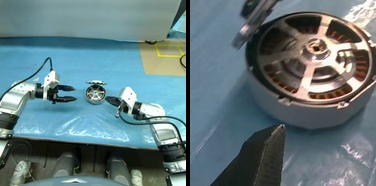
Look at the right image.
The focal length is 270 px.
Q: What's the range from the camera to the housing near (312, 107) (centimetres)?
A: It's 16.3 cm away.
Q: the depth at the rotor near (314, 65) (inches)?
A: It's roughly 7.0 in from the lens.
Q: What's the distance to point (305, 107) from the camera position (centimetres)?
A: Close to 16.4 cm.
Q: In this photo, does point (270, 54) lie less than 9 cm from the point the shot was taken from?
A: no
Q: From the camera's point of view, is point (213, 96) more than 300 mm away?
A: no
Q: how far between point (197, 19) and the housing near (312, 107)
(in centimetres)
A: Around 15.8 cm, point to point.
